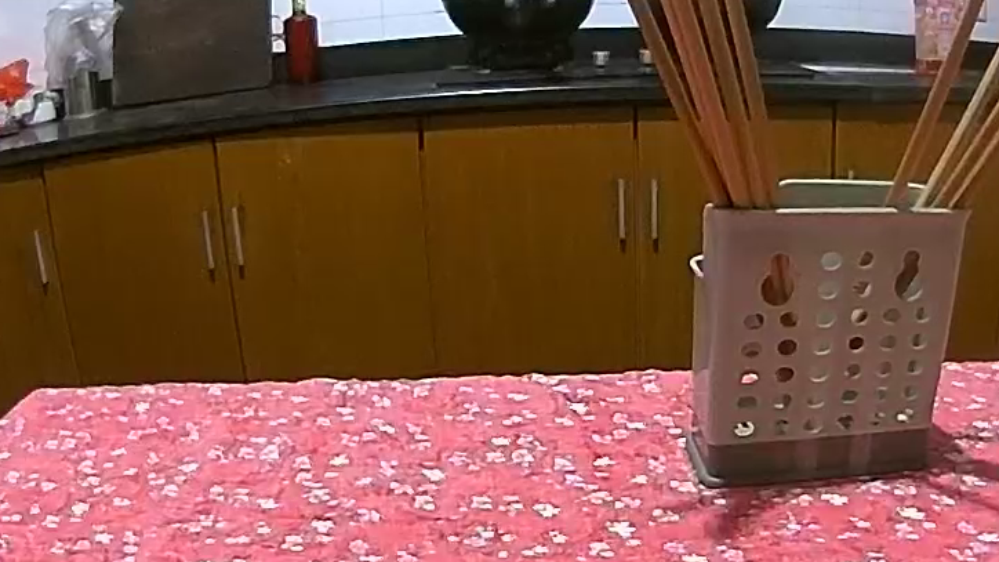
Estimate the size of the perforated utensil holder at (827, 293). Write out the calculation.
Physical span ≈ 15.6 cm
Edges: (822, 479), (831, 181)
Span in the image = √((831 - 822)² + (479 - 181)²) = 298 px
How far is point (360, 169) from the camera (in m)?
1.47
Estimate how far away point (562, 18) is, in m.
1.59
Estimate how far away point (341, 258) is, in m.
1.52
